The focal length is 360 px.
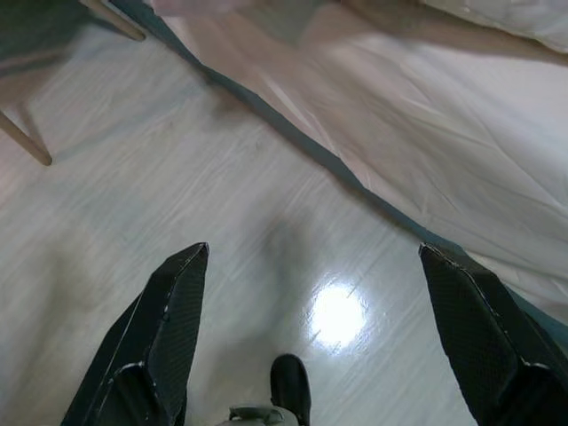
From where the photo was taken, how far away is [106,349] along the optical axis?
0.07m

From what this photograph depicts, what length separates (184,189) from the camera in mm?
762

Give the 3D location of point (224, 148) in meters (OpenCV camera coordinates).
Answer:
(-0.131, -0.128, 0.775)

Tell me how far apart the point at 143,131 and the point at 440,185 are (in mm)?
661

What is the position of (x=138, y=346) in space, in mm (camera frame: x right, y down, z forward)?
(-28, 27, 69)

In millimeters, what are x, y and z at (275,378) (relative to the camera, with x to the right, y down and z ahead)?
(-17, 305, 643)

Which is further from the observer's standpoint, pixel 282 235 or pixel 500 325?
pixel 282 235

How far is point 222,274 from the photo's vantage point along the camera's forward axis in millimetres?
712

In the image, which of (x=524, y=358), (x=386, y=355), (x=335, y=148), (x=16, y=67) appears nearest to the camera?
(x=524, y=358)

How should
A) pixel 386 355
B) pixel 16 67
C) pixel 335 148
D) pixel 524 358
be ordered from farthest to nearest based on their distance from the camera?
1. pixel 16 67
2. pixel 386 355
3. pixel 335 148
4. pixel 524 358

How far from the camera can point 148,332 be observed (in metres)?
0.07

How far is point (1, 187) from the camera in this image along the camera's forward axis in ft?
2.67

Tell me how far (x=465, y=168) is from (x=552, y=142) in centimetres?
7.5

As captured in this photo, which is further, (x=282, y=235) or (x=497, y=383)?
(x=282, y=235)

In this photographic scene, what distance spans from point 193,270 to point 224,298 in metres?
0.63

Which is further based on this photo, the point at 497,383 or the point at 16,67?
the point at 16,67

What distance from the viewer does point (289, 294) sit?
2.279 ft

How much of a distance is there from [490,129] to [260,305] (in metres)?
0.53

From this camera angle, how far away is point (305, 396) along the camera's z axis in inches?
24.66

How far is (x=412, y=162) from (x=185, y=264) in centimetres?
34.2

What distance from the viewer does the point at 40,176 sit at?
811mm

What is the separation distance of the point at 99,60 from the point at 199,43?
0.46m

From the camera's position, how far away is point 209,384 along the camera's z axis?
0.67 metres
